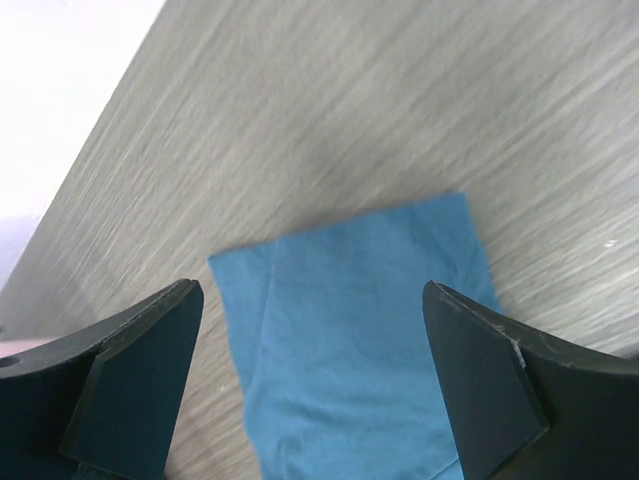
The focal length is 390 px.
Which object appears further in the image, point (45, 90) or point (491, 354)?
point (45, 90)

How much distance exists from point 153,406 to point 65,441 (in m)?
0.038

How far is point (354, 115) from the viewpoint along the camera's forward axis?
20.2 cm

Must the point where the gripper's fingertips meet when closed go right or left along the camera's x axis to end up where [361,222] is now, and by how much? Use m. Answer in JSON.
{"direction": "right", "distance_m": 0.025}

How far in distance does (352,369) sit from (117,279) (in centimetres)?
21.7

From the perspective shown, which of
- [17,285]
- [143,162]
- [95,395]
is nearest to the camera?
[95,395]

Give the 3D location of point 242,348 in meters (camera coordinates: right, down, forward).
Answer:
(-0.053, 0.072, 0.265)

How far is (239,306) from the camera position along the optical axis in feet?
0.856

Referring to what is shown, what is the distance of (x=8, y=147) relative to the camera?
0.280 m

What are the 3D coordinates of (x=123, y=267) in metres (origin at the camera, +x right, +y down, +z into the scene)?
(-0.161, 0.021, 0.319)

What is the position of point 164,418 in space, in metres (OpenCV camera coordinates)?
(-0.045, 0.051, 0.113)

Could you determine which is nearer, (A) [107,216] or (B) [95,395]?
(B) [95,395]

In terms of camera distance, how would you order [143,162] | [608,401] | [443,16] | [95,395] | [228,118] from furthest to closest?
1. [143,162]
2. [228,118]
3. [443,16]
4. [95,395]
5. [608,401]

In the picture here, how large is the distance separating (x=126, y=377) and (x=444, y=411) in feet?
0.544

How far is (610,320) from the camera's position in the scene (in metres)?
0.161

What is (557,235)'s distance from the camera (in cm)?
16.6

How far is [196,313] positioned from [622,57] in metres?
0.186

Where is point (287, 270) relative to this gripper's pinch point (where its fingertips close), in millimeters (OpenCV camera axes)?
(-16, -1, 84)

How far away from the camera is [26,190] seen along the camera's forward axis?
32.6 cm

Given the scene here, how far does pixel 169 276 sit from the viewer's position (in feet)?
0.959

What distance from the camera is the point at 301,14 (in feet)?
0.682

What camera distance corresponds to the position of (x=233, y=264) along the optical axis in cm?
25.7

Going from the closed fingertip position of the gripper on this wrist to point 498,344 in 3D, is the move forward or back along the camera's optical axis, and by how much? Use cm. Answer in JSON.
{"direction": "back", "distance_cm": 6.1}

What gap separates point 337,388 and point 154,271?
16.7cm

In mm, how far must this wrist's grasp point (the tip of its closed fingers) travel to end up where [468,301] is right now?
57

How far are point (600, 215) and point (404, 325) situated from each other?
100 millimetres

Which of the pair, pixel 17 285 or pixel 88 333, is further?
pixel 17 285
